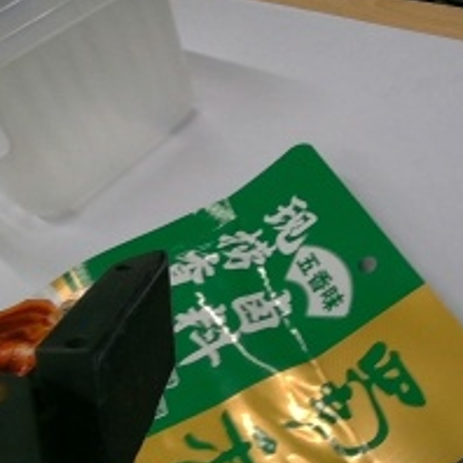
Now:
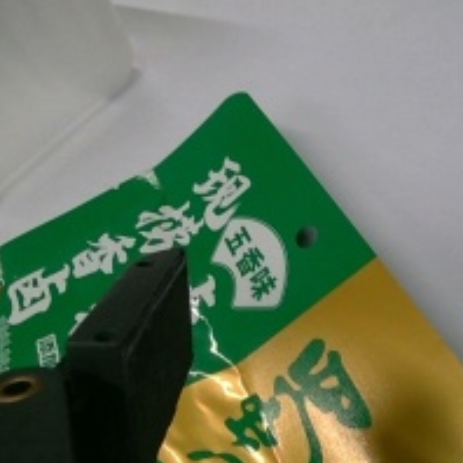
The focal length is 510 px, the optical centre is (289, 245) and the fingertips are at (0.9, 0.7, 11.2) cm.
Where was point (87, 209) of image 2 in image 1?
[171, 228]
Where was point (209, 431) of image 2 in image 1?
[297, 407]
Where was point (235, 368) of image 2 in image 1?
[314, 362]
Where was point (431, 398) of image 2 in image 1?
out of view
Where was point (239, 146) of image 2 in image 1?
[304, 187]
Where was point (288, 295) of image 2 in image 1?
[354, 308]
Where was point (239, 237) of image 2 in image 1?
[309, 261]
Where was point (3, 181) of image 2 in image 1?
[80, 198]
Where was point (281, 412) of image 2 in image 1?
[353, 395]
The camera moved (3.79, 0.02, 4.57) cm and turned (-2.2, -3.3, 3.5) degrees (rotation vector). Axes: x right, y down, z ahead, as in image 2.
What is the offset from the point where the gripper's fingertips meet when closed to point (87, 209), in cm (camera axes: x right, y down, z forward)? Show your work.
Same point in image 1: (171, 228)
Lens distortion: small
Corrected for the turn = (171, 228) rotated by (2.2, 3.3, -3.5) degrees = (200, 215)
Shift in x = 200 − 87 = 113 px
Pixels from centre = 200 − 289 = -89 px
Depth = (focal length × move right − pixels from centre × move ahead) / shift = (510 × 3.79 − (-89) × 4.57) / 113 = (1932.9 − (-406.73)) / 113 = 2339.63 / 113 = 20.7 cm
Right of the camera = (x − centre x) × depth / focal length = (87 − 289) × 20.7 / 510 = -8.2 cm
Down from the camera = (y − centre y) × depth / focal length = (209 − 245) × 20.7 / 510 = -1.5 cm
From the fingertips = (right, down, depth) − fingertips = (-8.2, -1.5, 20.7) − (0.9, 0.7, 11.2) = (-9.1, -2.2, 9.5) cm
Between the fingers? no
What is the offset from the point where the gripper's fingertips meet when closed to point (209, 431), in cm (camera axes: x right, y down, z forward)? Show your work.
Same point in image 1: (297, 407)
Lens distortion: small
Corrected for the turn = (297, 407) rotated by (2.2, 3.3, -3.5) degrees = (335, 384)
Shift in x = 335 − 209 = 126 px
Pixels from centre = 335 − 289 = 46 px
Depth = (focal length × move right − pixels from centre × move ahead) / shift = (510 × 3.79 − 46 × 4.57) / 126 = (1932.9 − 210.22) / 126 = 1722.68 / 126 = 13.7 cm
Right of the camera = (x − centre x) × depth / focal length = (209 − 289) × 13.7 / 510 = -2.1 cm
Down from the camera = (y − centre y) × depth / focal length = (431 − 245) × 13.7 / 510 = 5.0 cm
From the fingertips = (right, down, depth) − fingertips = (-2.1, 5.0, 13.7) − (0.9, 0.7, 11.2) = (-3.0, 4.3, 2.5) cm
Between the fingers? no
